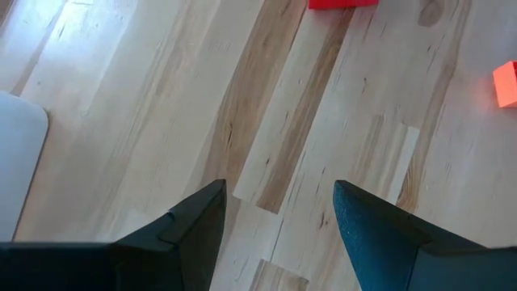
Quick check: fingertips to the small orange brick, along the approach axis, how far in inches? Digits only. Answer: 4.6
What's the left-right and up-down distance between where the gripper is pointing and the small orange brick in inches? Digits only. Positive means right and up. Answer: [7.2, 1.6]
